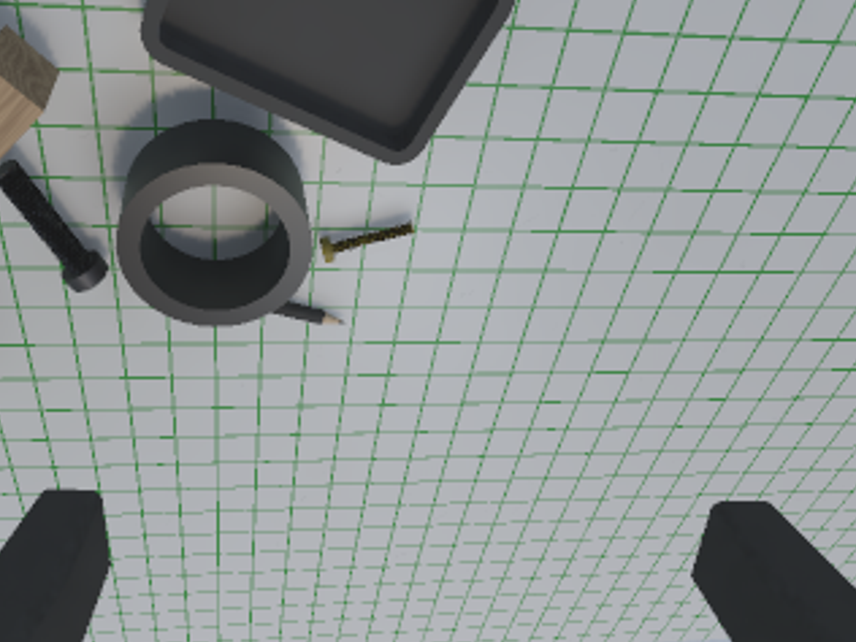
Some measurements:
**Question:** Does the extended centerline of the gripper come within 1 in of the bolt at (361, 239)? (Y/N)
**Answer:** N

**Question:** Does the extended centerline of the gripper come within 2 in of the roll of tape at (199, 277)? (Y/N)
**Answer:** N

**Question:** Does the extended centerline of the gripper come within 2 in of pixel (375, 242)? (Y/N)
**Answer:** N

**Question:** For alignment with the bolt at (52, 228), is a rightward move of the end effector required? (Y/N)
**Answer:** N

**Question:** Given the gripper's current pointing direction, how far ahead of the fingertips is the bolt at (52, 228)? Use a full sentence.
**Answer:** The forward offset of the bolt at (52, 228) from the gripper's fingertips along the approach axis is 29.7 cm.

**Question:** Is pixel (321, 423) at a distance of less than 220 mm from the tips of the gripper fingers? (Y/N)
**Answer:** N

